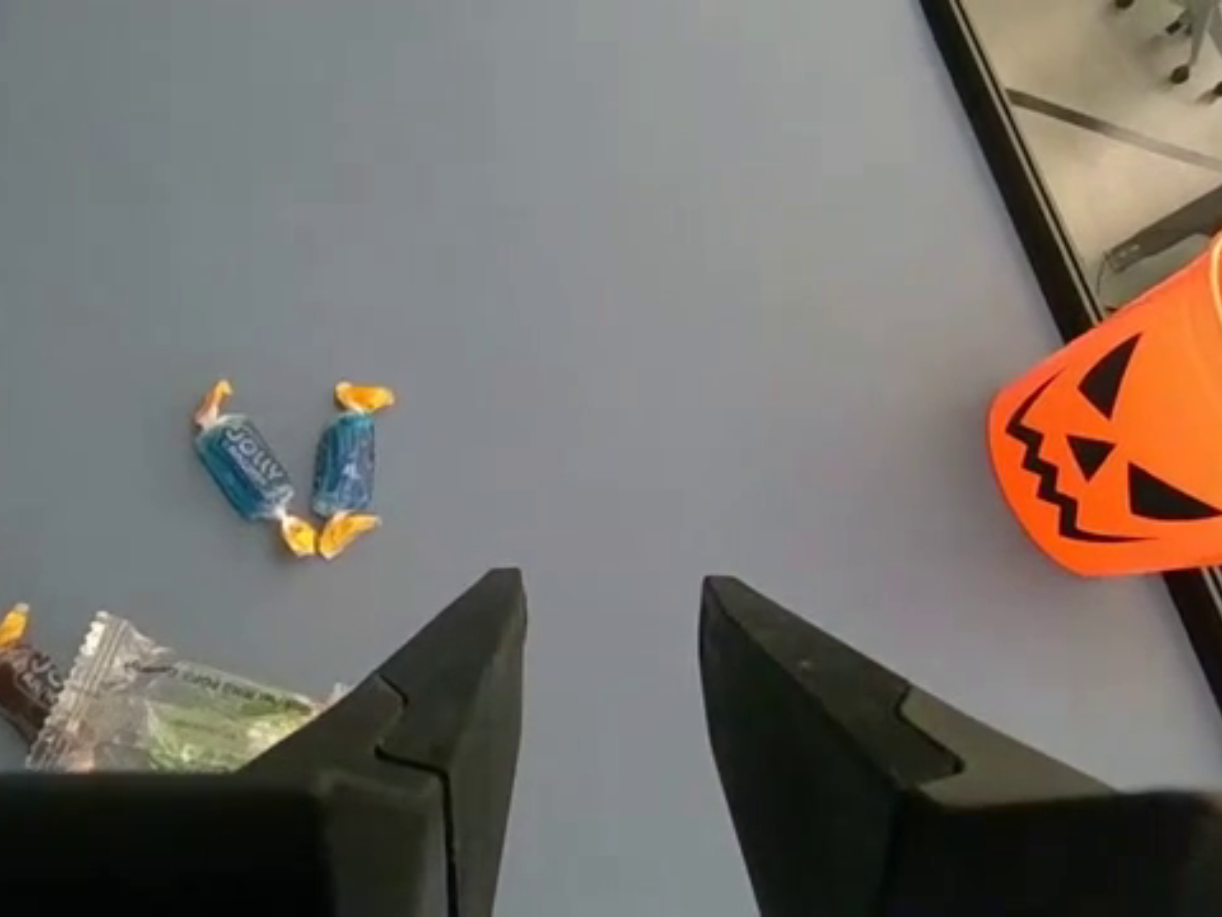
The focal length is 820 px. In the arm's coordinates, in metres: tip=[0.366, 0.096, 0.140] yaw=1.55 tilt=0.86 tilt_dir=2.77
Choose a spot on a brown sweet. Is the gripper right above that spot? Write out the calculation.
Brown sweet: at (24, 668)
Going straight down, the gripper lands at: (380, 730)
Error right in the image ≈ -0.091 m
Error up in the image ≈ 0.008 m
Image right, in the arm's axes = (cos(yaw), sin(yaw)) = (cos(1.55), sin(1.55)) = (0.021, 1.000)
Image up, in the arm's axes = (-sin(yaw), cos(yaw)) = (-1.000, 0.021)
Move = error right × image right + error up × image up = -0.091 × (0.021, 1.000) + 0.008 × (-1.000, 0.021) = (-0.010, -0.091) m
Goal = tip + move = (0.366, 0.096) + (-0.010, -0.091) = (0.356, 0.005) m
Length of the move = √((-0.010)² + (-0.091)²) = 0.092 m
Lined up (within 0.02 m)? 0.092 ≥ 0.02, so no
